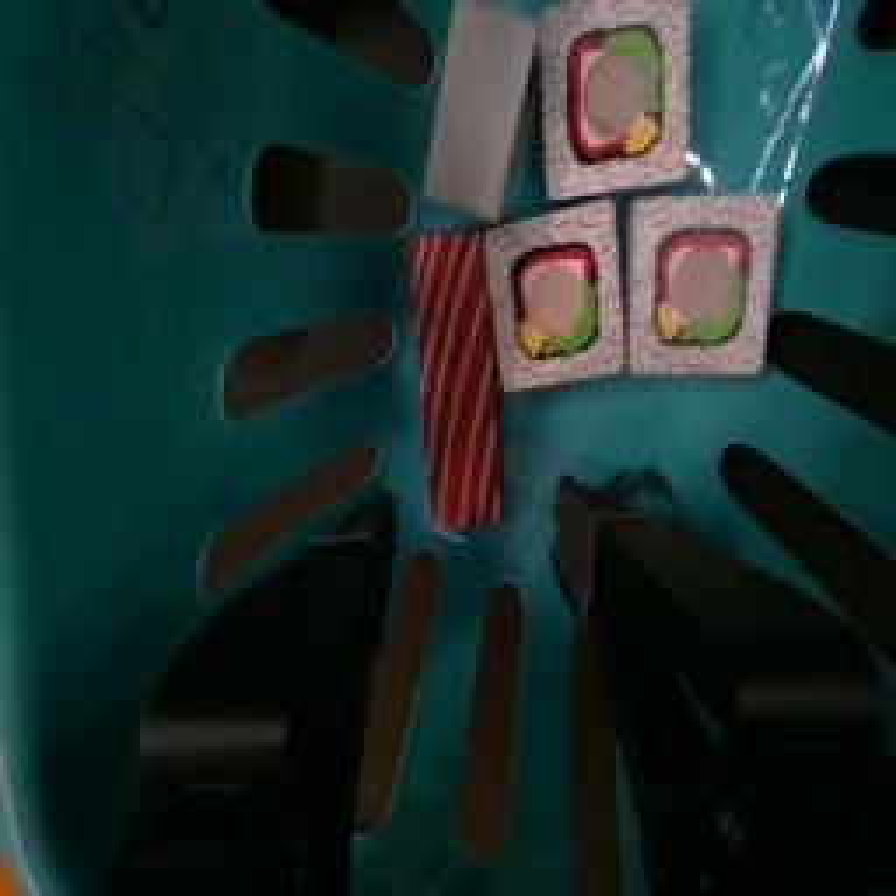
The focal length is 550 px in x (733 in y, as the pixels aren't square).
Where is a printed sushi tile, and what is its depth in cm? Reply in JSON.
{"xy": [614, 71], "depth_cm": 14.6}
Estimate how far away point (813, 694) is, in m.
0.070
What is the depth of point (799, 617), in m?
0.078
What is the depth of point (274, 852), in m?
0.066
